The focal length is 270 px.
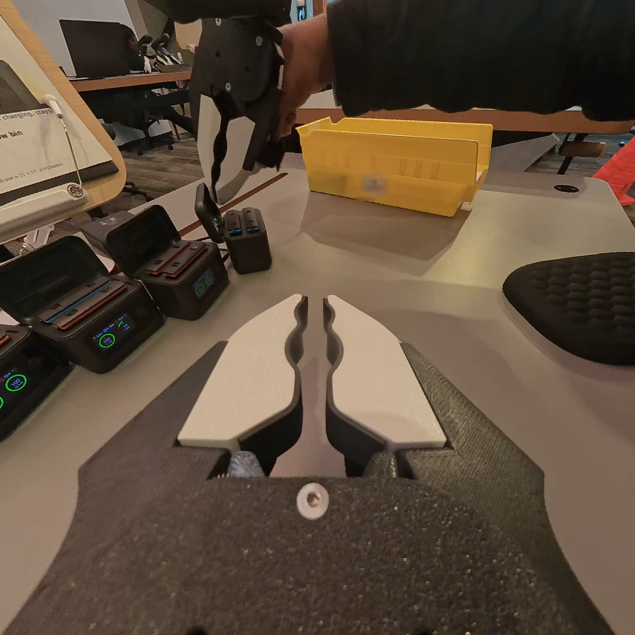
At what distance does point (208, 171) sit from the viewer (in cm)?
27.6

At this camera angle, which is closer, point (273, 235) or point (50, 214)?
point (50, 214)

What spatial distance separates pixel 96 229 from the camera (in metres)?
0.383

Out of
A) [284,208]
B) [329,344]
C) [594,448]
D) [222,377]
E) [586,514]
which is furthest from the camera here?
[284,208]

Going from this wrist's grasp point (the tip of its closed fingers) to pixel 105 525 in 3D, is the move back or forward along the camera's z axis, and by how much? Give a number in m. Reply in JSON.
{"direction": "back", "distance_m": 0.095}

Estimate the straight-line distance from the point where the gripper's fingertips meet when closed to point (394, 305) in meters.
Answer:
0.156

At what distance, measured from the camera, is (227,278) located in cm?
31.1

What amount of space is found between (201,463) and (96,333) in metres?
0.220

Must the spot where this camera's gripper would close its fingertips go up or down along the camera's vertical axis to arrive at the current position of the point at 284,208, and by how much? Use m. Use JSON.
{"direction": "up", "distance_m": 0.182}

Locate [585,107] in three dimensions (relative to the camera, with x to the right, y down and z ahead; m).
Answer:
(0.218, -0.171, 0.216)

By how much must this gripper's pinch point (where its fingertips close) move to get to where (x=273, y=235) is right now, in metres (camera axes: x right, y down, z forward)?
(-0.065, -0.114, 0.255)

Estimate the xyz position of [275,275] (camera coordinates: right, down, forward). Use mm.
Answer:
(-52, -52, 326)

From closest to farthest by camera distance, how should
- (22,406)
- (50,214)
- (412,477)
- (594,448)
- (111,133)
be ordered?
(412,477), (594,448), (22,406), (50,214), (111,133)

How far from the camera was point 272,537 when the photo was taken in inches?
1.75

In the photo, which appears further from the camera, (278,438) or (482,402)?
(482,402)

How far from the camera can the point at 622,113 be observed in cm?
21.1

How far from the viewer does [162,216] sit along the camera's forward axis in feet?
0.915

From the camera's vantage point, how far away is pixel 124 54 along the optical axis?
1.494 meters

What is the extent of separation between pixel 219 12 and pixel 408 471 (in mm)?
273

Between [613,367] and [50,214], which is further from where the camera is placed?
[50,214]

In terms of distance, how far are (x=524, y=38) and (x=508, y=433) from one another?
0.278 metres

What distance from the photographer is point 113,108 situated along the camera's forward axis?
4.356 feet

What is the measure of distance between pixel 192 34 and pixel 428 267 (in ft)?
7.569

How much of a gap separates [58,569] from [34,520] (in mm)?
189

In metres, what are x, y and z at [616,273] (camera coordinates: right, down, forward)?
(0.298, -0.044, 0.265)

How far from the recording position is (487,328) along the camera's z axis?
0.248 meters

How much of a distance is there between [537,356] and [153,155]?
462.4 centimetres
